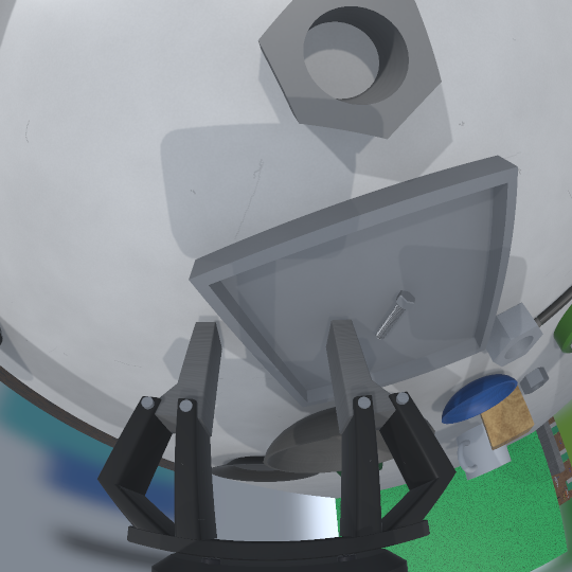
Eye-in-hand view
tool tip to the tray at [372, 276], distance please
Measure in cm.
5.2 cm.
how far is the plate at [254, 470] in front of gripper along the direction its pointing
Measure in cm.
Close to 1.1 cm.
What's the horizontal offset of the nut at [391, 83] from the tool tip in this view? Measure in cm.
Around 3.1 cm to the right.
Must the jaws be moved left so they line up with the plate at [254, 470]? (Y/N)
Y.
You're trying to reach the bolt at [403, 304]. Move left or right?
Right, as far as I can tell.
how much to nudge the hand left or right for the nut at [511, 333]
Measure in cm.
I'd say 14.3 cm to the right.
